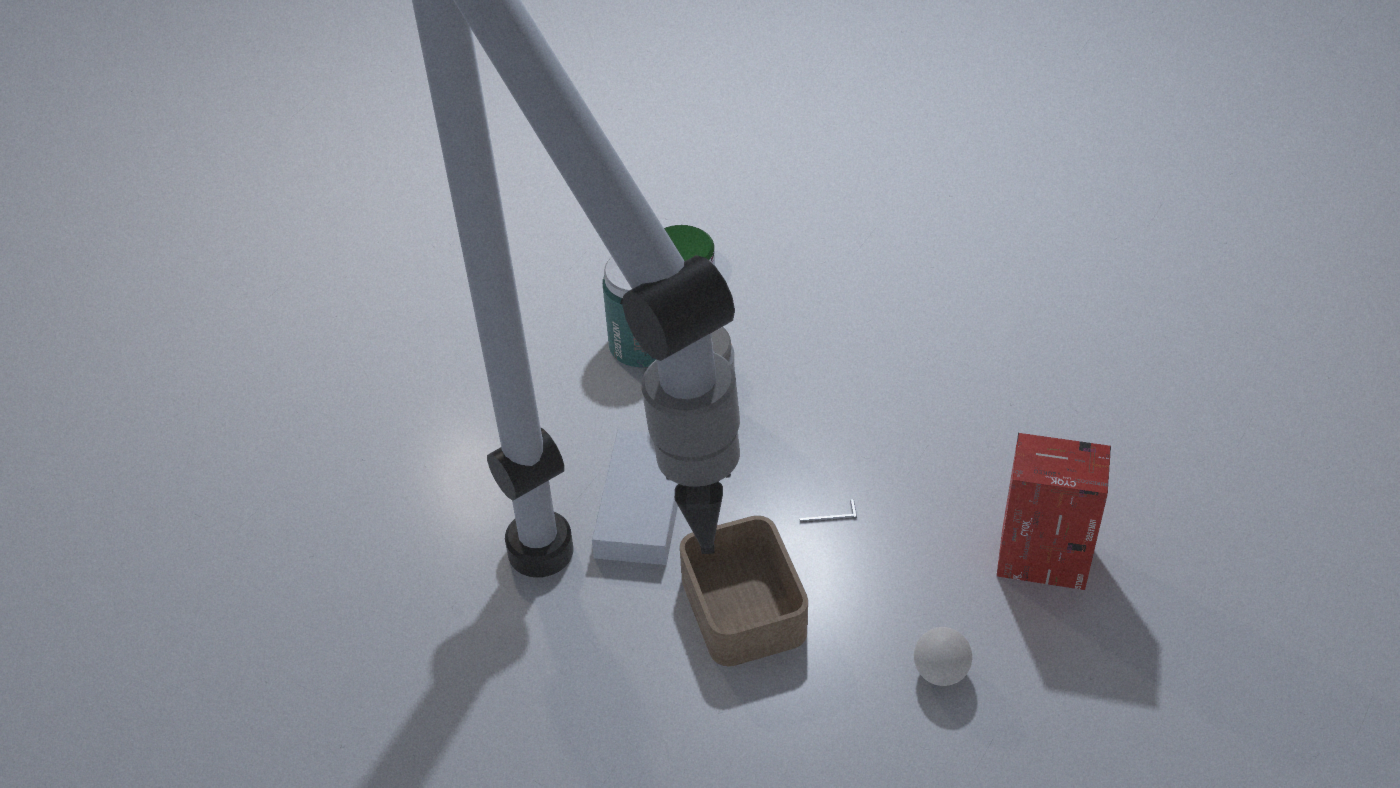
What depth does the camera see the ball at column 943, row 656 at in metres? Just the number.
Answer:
1.57
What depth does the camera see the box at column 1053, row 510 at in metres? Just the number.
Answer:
1.60
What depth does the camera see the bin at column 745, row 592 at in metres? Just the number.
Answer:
1.68
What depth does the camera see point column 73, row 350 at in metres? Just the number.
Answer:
1.96
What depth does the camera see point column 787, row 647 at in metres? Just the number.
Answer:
1.63
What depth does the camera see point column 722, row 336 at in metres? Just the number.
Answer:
1.77
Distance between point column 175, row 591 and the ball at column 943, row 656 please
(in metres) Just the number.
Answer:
0.80
